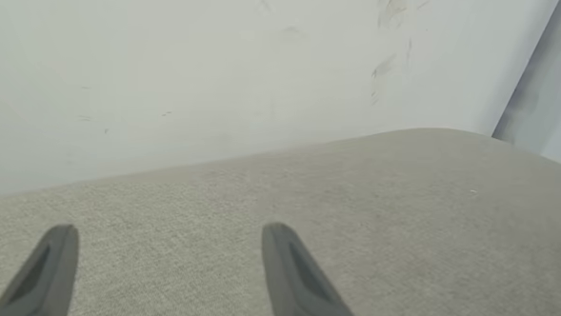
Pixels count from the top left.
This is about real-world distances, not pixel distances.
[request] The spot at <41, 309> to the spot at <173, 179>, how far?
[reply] 0.238 meters
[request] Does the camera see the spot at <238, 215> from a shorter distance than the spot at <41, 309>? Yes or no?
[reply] No
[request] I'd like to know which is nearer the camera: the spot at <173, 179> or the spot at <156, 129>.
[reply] The spot at <173, 179>
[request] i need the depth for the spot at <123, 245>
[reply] 0.218 meters
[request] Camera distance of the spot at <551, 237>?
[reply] 0.335 meters
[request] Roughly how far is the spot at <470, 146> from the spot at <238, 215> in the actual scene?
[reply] 0.323 meters
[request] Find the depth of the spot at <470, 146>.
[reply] 0.512 meters
